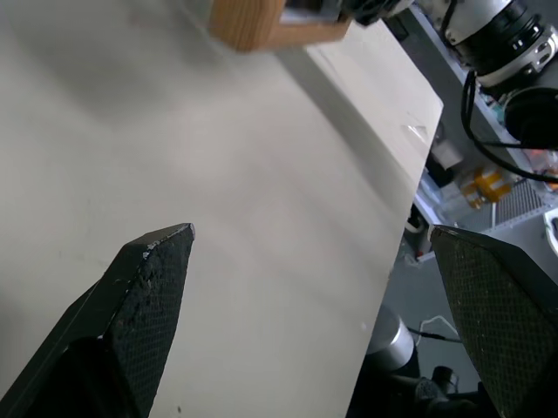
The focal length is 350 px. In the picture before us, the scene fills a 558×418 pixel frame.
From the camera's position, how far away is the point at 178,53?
9.13 inches

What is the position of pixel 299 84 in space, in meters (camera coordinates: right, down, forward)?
(0.019, -0.119, 0.327)

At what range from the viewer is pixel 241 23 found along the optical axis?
0.193m

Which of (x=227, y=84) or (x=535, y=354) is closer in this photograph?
(x=535, y=354)

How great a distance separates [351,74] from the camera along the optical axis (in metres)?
0.427

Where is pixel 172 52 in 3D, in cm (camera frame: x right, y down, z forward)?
(-7.2, -10.5, 22.8)

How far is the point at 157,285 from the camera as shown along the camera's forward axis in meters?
0.075

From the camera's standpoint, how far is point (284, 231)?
220 millimetres

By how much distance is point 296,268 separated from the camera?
210 mm

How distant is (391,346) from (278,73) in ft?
1.046

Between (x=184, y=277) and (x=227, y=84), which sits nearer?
(x=184, y=277)

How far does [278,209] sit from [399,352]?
274 mm

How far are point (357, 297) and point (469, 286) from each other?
16.1cm

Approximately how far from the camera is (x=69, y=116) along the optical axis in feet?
0.523

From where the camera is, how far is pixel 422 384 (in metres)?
0.350

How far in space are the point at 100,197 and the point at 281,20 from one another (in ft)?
0.477

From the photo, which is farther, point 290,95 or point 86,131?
point 290,95

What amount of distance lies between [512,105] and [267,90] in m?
0.229

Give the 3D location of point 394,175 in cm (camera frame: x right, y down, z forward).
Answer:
(12.3, -3.7, 36.9)

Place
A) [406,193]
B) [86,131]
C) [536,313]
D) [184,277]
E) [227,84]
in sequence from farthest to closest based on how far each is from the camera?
[406,193] → [227,84] → [86,131] → [184,277] → [536,313]

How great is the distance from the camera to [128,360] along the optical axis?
0.204ft

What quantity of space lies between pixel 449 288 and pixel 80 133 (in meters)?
0.164

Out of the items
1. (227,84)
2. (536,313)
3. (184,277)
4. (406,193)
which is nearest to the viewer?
(536,313)
